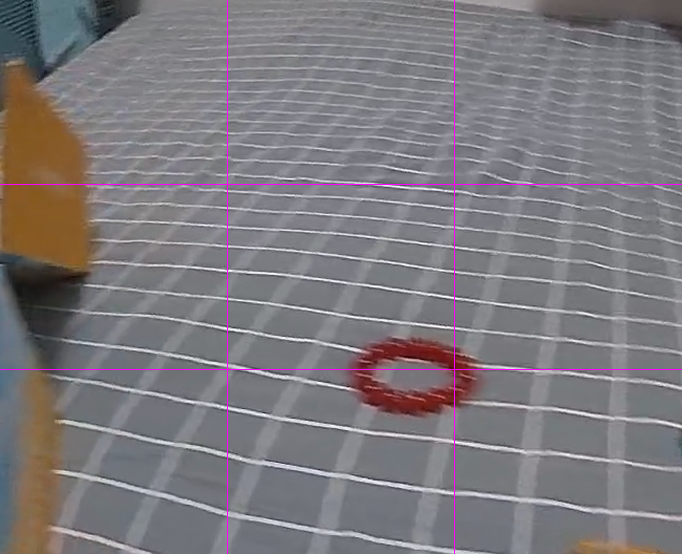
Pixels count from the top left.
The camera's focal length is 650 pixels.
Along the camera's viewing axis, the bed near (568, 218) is 58 cm out.
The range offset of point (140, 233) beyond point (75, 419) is 21 cm.
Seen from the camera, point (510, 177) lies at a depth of 66 cm.
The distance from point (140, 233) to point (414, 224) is 26 cm.
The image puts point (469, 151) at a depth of 72 cm.
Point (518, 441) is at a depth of 35 cm.
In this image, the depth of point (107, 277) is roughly 54 cm.
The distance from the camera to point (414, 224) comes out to 58 cm.
